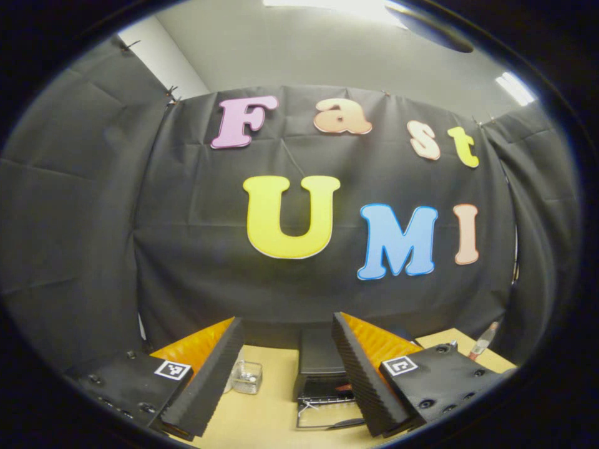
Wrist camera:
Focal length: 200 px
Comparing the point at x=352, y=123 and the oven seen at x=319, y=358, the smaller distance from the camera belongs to the oven seen at x=319, y=358.
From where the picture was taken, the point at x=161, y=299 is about 65 cm away.
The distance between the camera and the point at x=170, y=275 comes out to 65 cm.
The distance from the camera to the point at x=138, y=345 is 48 cm.
